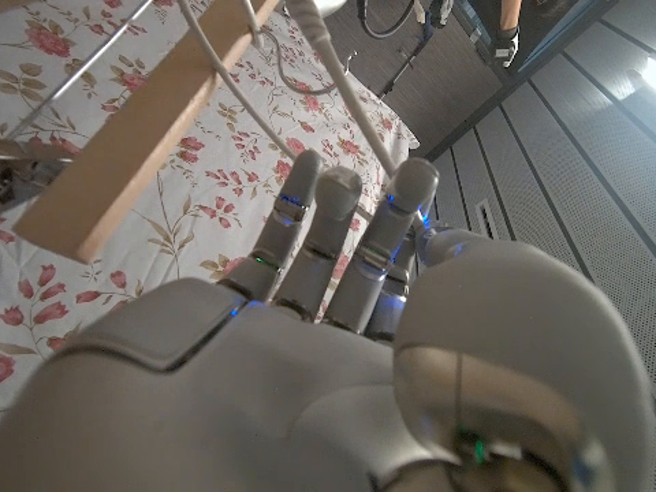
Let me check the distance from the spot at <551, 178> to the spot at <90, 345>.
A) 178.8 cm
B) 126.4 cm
A
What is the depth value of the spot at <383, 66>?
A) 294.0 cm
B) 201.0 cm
B
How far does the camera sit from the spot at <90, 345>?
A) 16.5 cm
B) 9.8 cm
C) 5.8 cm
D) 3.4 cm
C
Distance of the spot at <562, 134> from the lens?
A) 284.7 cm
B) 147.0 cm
B
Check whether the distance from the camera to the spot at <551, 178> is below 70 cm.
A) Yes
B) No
B
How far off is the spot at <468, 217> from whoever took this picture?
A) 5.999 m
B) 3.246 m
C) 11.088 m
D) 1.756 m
D
